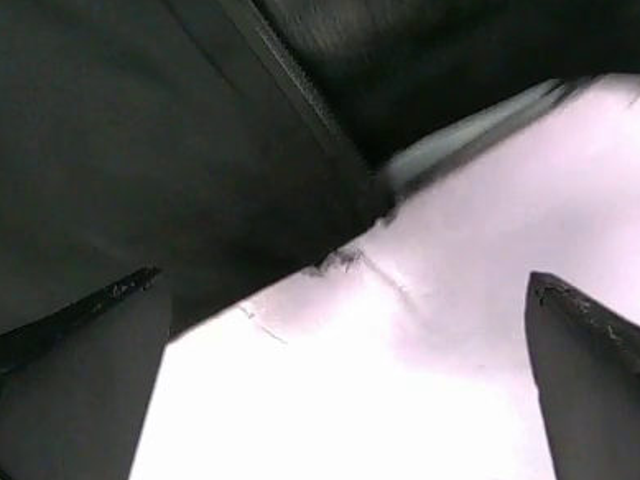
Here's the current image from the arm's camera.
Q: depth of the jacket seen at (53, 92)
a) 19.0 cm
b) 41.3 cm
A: a) 19.0 cm
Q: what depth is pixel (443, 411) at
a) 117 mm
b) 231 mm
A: b) 231 mm
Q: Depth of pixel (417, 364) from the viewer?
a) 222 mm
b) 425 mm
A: a) 222 mm
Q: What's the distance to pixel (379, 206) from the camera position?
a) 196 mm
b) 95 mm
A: a) 196 mm
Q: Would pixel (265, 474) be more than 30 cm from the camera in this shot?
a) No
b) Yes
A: a) No
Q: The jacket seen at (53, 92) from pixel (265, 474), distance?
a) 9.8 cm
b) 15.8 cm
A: b) 15.8 cm
